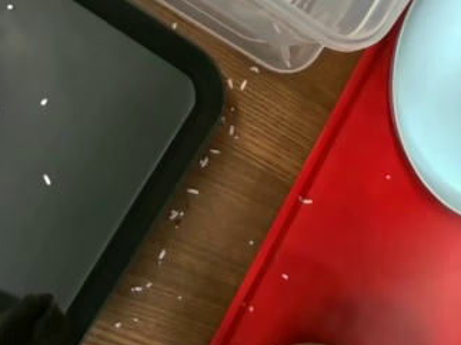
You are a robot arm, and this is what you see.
Compared with the jaws, is the black tray at 103,83 on the left or the right?
A) left
B) right

A) left

How much approach distance remains between the fingertips and the black tray at 103,83?
A) 11.6 in
B) 21.3 in
C) 3.4 in
D) 6.3 in

D) 6.3 in

